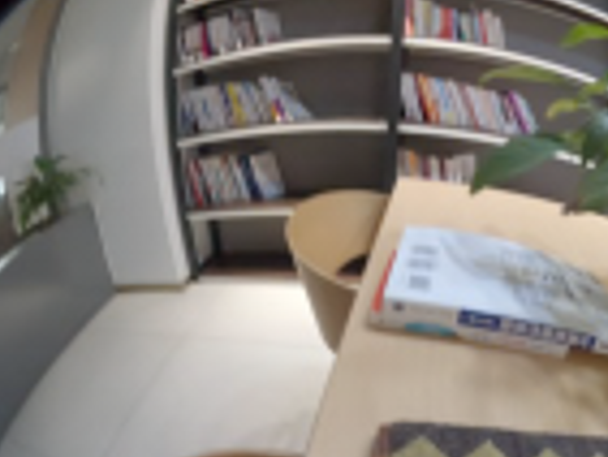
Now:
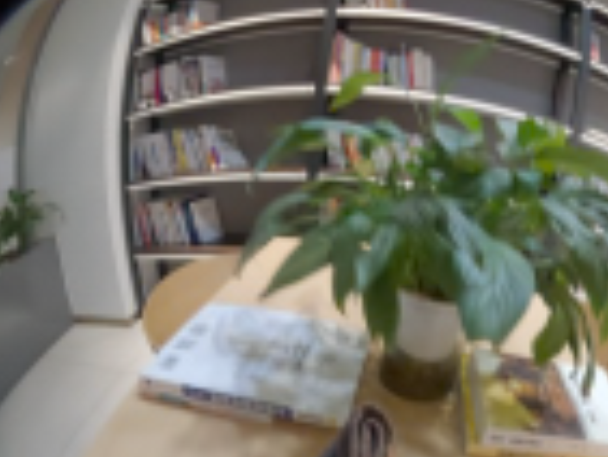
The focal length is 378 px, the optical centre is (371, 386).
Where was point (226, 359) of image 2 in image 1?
[490, 283]
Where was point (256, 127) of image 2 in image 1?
[317, 79]
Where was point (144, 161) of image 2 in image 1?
[194, 116]
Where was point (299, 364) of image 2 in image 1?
[569, 293]
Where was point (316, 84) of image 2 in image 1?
[393, 36]
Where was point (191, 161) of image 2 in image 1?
[250, 114]
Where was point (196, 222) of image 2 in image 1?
[256, 177]
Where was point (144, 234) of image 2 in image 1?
[196, 193]
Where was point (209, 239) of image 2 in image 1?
[270, 195]
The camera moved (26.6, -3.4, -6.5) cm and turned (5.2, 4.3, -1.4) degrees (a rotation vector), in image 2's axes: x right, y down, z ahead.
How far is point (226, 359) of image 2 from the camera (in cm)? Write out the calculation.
Same point in image 1: (490, 283)
Lens distortion: too large to triangulate
Depth by eye ≈ 42.7 cm
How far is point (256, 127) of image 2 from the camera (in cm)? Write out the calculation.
Same point in image 1: (317, 79)
Lens distortion: too large to triangulate
Depth by eye ≈ 152.5 cm
